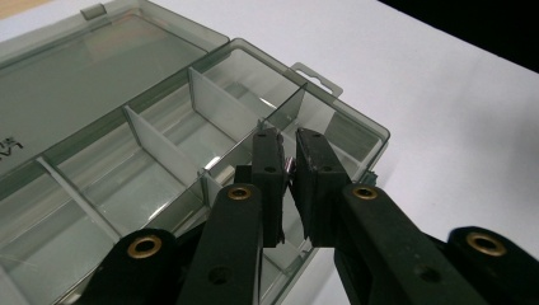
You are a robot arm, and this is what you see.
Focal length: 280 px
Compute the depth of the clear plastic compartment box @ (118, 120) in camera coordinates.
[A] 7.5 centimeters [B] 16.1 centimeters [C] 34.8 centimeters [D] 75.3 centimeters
B
